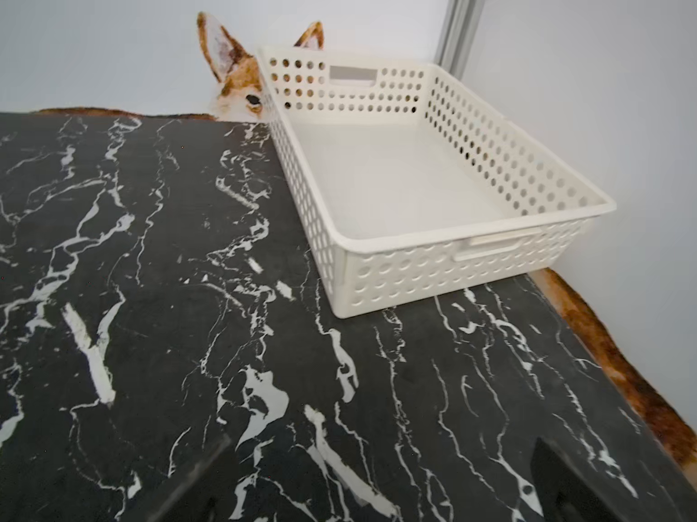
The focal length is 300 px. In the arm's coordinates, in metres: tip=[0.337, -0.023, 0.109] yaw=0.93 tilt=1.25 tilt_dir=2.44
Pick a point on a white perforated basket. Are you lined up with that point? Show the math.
White perforated basket: at (439, 205)
Where the gripper would land if lowered vertically: (355, 511)
Gap right in the image ≈ 0.073 m
Gap up in the image ≈ 0.267 m
Image right, in the arm's axes = (cos(yaw), sin(yaw)) = (cos(0.93), sin(0.93)) = (0.598, 0.802)
Image up, in the arm's axes = (-sin(yaw), cos(yaw)) = (-0.802, 0.598)
Move = gap right * image right + gap up * image up = 0.073 * (0.598, 0.802) + 0.267 * (-0.802, 0.598) = (-0.170, 0.218) m
Target = tip + move = (0.337, -0.023) + (-0.170, 0.218) = (0.167, 0.195) m
Length of the move = sqrt((-0.170)^2 + 0.218^2) = 0.276 m
Lined up (within 0.02 m)? 0.276 >= 0.02, so no
